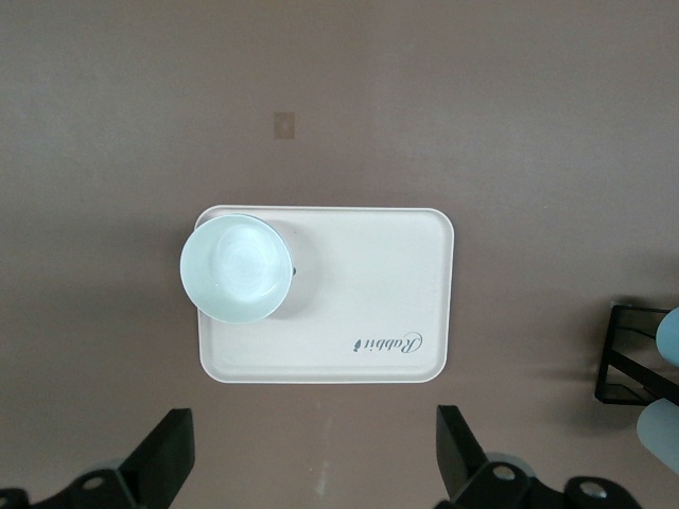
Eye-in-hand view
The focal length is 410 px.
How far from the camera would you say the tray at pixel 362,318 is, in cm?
about 51 centimetres

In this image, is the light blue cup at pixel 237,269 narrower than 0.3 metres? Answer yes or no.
yes

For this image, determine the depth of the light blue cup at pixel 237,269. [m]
about 0.48 metres

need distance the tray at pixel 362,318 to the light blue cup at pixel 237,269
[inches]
about 6 inches

